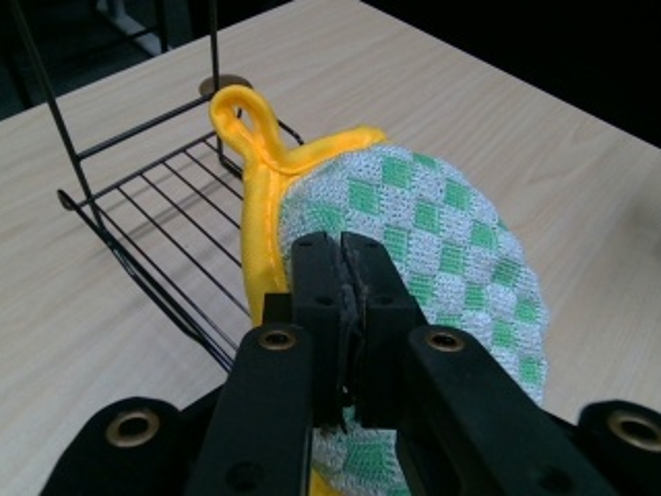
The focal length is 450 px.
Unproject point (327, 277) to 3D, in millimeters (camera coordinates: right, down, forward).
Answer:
(-1, 6, 90)

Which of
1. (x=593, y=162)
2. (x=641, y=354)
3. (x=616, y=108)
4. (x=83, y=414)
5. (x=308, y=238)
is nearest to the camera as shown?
(x=308, y=238)

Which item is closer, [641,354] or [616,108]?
[641,354]

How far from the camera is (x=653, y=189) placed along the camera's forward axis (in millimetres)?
406

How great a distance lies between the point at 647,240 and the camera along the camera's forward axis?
364mm

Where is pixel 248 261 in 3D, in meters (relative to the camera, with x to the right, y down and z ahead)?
(-0.023, 0.004, 0.125)

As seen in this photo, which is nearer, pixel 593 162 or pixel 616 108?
pixel 593 162

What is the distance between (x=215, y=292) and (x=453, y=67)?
35.6 cm

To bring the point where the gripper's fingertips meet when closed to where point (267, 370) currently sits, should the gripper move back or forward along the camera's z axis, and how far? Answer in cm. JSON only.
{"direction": "back", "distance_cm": 4.9}

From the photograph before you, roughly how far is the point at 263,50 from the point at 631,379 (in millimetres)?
412

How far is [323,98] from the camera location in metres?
0.416

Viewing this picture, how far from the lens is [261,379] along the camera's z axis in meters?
0.063

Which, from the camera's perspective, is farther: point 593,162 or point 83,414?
point 593,162

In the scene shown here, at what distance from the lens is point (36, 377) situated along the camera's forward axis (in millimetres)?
231

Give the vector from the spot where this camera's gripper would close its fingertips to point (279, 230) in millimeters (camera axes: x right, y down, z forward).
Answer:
(-15, -13, 16)

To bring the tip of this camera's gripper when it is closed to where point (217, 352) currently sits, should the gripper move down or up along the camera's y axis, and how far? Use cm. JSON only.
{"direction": "down", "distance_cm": 5.2}

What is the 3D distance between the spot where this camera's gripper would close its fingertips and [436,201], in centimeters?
4.5

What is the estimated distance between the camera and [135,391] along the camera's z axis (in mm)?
235

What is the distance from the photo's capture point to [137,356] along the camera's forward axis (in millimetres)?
247

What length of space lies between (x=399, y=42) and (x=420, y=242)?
42.9 cm

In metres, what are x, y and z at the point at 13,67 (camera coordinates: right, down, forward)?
(-0.776, -0.443, 1.031)

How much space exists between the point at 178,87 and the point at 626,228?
0.395 meters

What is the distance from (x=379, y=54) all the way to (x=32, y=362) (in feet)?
1.373

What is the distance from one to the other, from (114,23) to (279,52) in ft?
4.872

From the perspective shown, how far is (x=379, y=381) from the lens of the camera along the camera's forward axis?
3.23 inches

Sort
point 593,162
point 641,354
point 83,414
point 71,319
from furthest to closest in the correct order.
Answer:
point 593,162, point 641,354, point 71,319, point 83,414

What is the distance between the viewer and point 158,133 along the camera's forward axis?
359 mm
